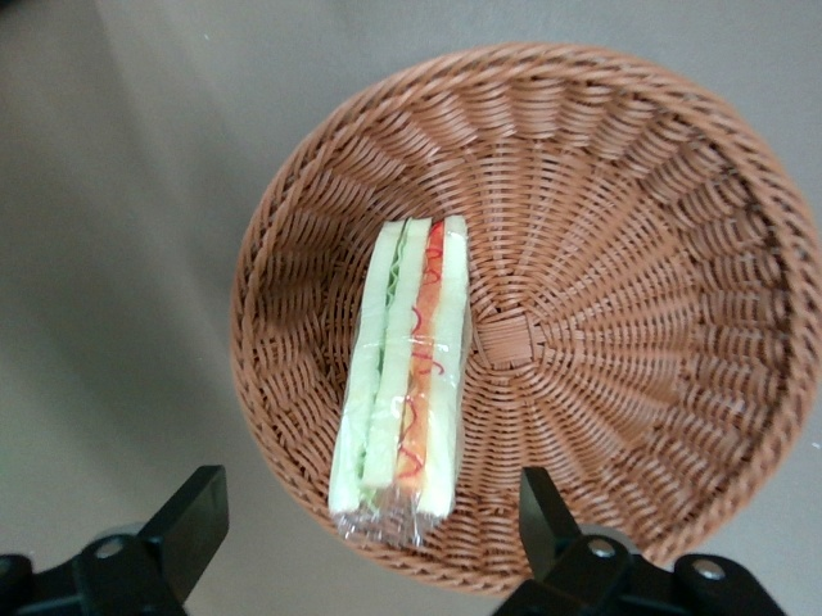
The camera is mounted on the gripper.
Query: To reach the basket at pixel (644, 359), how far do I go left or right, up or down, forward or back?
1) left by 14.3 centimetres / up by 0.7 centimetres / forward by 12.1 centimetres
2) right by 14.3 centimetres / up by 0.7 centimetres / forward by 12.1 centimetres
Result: 2) right by 14.3 centimetres / up by 0.7 centimetres / forward by 12.1 centimetres
